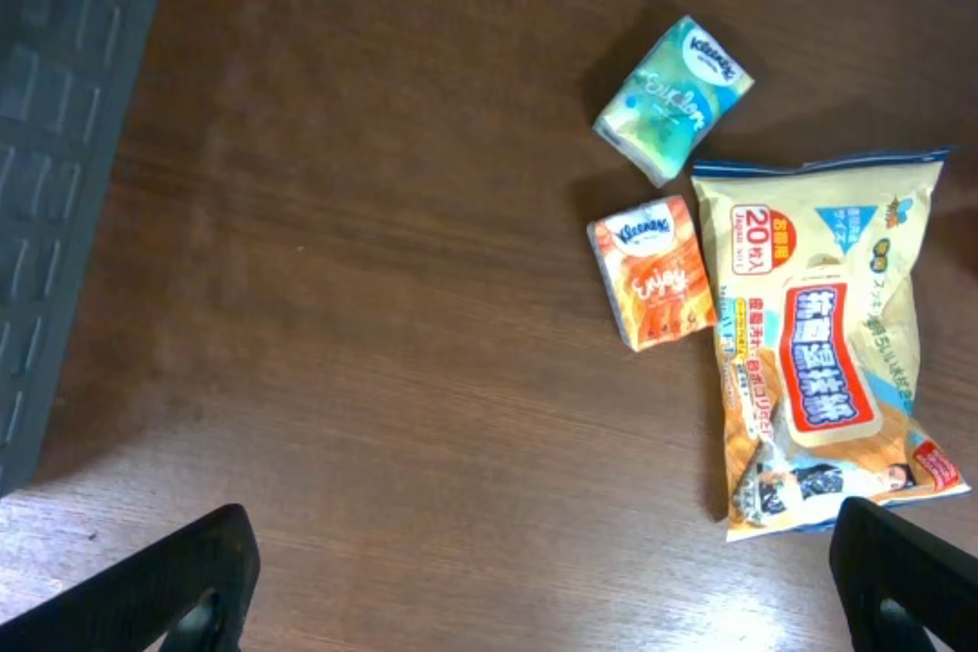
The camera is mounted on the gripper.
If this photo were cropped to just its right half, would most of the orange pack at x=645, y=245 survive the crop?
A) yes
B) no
A
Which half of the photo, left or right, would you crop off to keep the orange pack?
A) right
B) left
B
